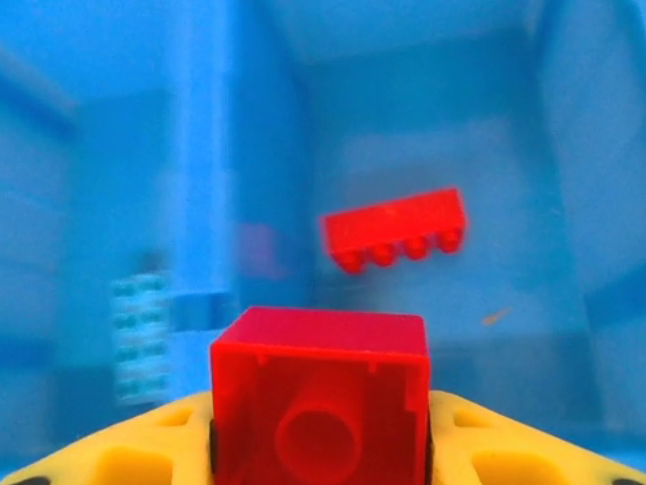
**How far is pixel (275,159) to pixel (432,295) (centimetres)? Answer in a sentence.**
The direct distance between pixel (275,159) and pixel (432,295) works out to 10.1 cm.

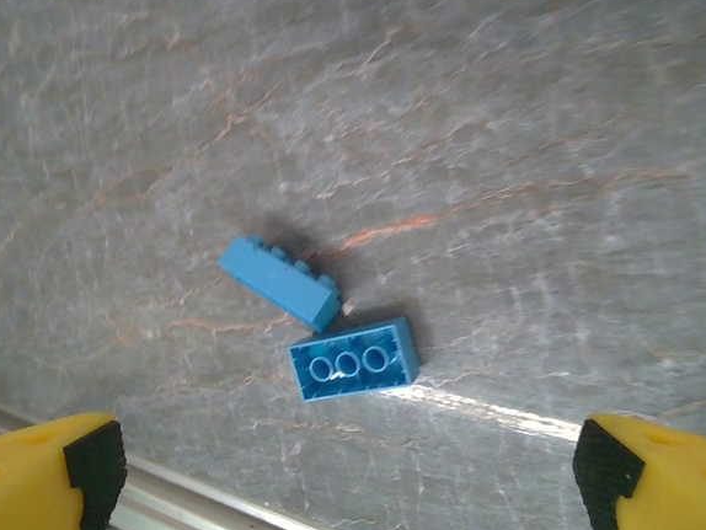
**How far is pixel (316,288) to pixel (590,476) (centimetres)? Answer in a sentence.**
The direct distance between pixel (316,288) and pixel (590,476) works out to 16.8 cm.

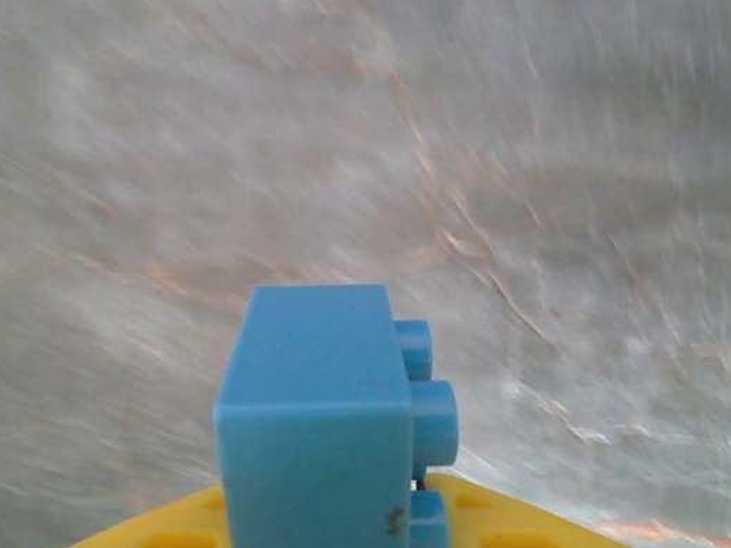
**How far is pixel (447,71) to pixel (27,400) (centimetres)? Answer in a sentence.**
The direct distance between pixel (447,71) and pixel (27,400) works out to 24.5 cm.

